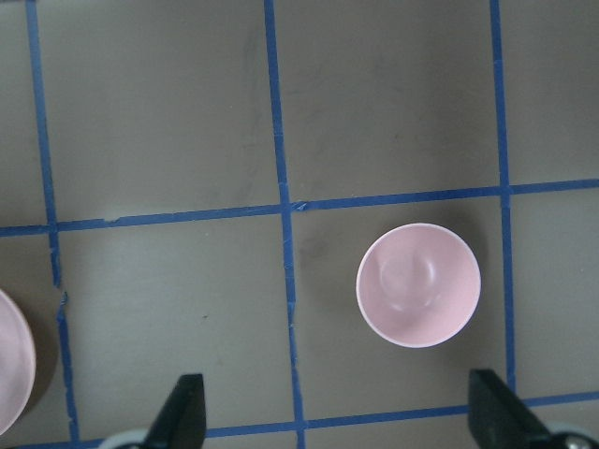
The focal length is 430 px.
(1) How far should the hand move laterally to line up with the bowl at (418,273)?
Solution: 11.0 centimeters to the right or so.
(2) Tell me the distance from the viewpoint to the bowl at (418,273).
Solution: 46.1 centimeters, roughly.
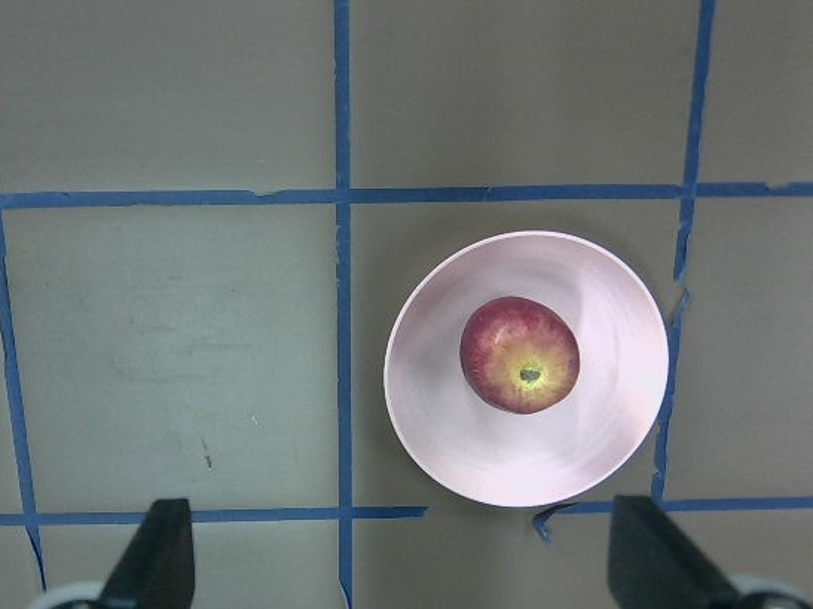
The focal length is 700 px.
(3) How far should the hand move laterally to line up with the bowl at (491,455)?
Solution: 8.5 centimeters to the right or so.
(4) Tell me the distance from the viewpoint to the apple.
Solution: 42.5 centimeters, roughly.
